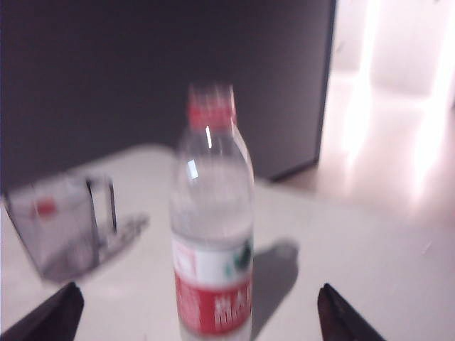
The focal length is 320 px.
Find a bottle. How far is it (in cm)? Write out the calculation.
Pixel: (214, 221)
Edge pixels: (170, 212), (252, 212)
Span in the image = 252 - 170 = 82 px
Physical span ≈ 6.0 cm
Distance from the camera = focal length × physical span / span in the image = 320 × 6.0 / 82 = 23.4 cm
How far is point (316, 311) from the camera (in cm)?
32.6
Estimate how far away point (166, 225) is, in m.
0.469
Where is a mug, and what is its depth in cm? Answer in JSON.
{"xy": [60, 227], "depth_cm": 33.0}
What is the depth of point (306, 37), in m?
1.997
